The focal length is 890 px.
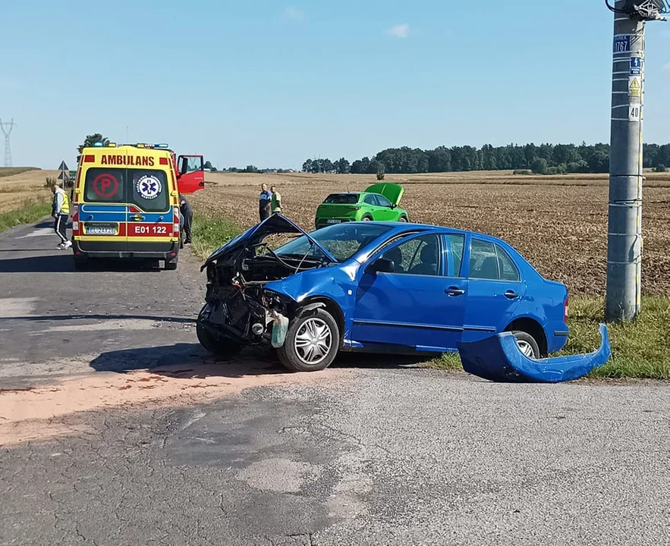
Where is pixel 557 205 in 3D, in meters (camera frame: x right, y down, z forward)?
(12.84, -3.92, 51.31)

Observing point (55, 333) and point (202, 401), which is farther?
point (55, 333)

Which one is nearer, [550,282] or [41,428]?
[41,428]

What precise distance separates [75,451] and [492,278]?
4.95 metres

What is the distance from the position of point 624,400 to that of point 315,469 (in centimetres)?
321

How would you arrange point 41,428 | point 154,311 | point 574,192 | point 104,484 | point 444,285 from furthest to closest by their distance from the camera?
point 574,192 → point 154,311 → point 444,285 → point 41,428 → point 104,484

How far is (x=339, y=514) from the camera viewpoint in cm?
466

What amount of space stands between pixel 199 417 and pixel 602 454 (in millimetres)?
2877

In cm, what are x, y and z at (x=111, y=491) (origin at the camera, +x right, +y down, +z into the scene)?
(-127, 124, 503)

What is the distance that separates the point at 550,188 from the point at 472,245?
7271 cm

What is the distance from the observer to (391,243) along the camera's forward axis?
888cm

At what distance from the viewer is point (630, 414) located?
6836 millimetres

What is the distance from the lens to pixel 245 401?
7086 millimetres

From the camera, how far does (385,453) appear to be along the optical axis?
571cm

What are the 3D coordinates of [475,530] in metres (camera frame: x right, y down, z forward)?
(0.70, 1.29, 4.46)

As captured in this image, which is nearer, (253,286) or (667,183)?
(253,286)

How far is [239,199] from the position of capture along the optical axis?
207 feet

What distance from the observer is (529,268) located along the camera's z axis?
955 cm

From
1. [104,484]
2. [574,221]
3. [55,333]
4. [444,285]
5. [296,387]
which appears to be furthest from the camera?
[574,221]

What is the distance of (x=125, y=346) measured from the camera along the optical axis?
9.86 meters

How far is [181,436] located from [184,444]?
0.19 metres

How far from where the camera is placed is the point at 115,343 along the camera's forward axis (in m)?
10.1

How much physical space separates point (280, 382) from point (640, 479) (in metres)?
3.43
